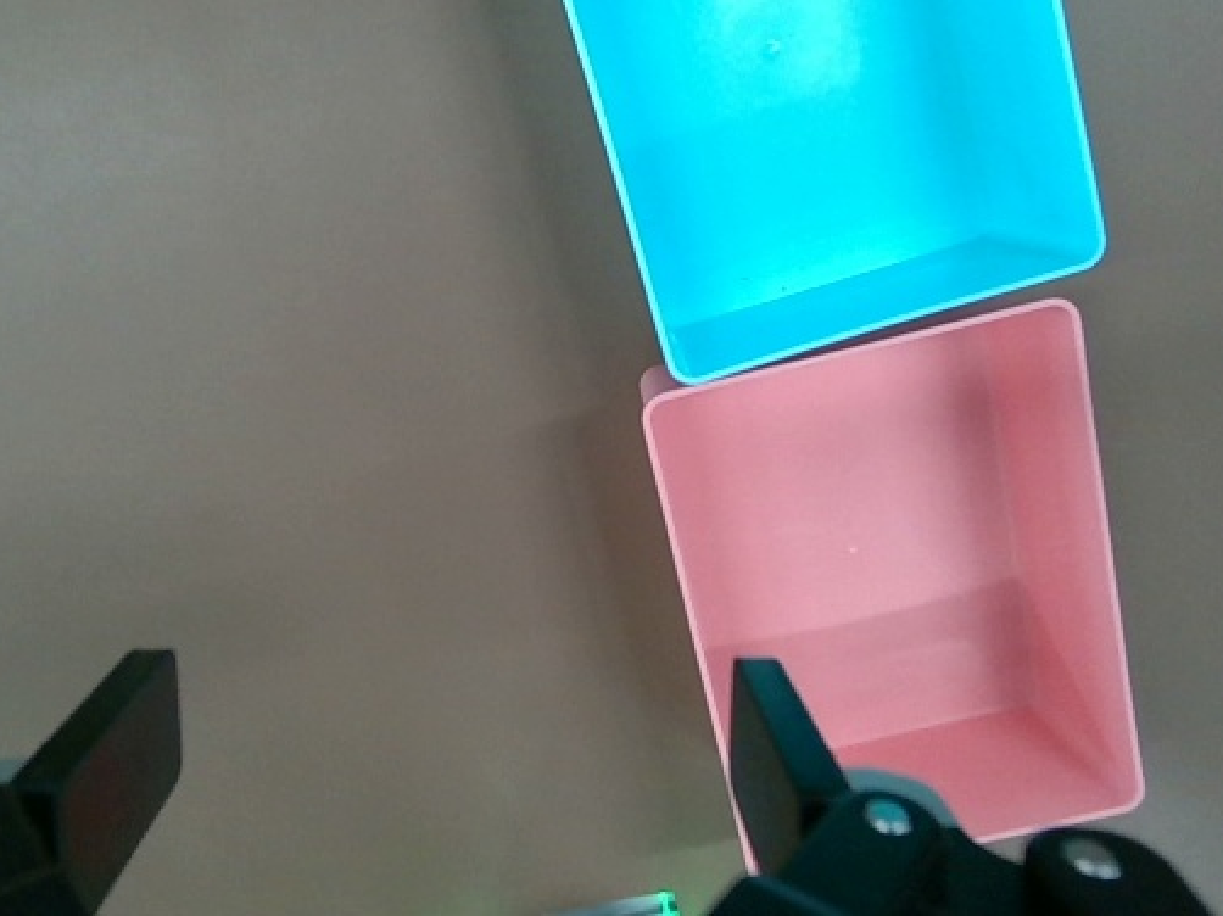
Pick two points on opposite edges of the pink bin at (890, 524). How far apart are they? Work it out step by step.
Physical size: about 25.4 cm
Edges: (692, 628), (1110, 554)
Size in the image = sqrt((1110 - 692)^2 + (628 - 554)^2) = 424 px
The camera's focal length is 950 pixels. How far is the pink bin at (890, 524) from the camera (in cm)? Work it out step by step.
Distance = focal length * physical size / size in the image = 950 * 25.4 / 424 = 56.9 cm
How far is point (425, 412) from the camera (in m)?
0.61
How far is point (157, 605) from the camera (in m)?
0.64
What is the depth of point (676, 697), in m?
0.65
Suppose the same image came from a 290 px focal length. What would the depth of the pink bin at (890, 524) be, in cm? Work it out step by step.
Distance = focal length * physical size / size in the image = 290 * 25.4 / 424 = 17.4 cm
